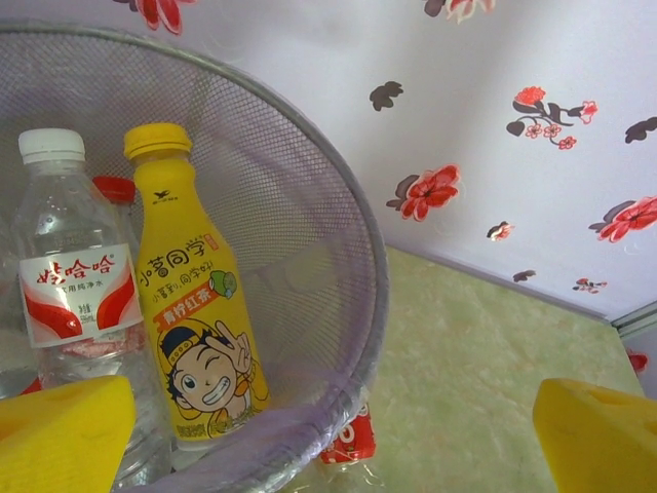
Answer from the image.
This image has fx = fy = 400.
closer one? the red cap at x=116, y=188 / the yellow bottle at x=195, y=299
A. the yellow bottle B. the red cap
A. the yellow bottle
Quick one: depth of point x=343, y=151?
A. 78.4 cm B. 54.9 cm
B. 54.9 cm
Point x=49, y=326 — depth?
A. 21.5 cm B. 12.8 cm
A. 21.5 cm
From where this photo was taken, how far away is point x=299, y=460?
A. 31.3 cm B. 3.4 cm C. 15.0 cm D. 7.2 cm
C. 15.0 cm
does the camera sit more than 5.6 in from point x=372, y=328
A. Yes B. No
A. Yes
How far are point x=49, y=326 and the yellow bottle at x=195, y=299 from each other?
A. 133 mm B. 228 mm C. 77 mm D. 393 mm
C. 77 mm
